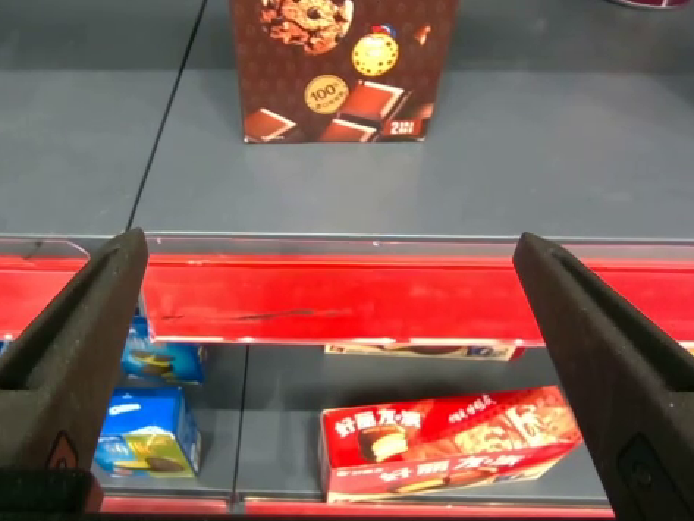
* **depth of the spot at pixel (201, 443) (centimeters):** 52.4
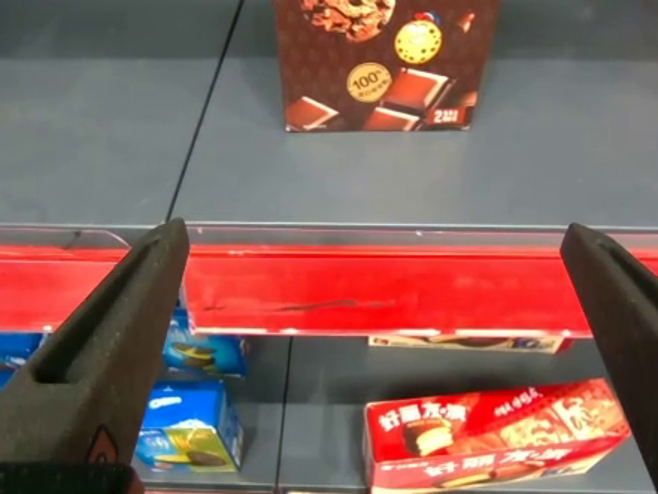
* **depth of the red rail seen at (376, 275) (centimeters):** 19.2
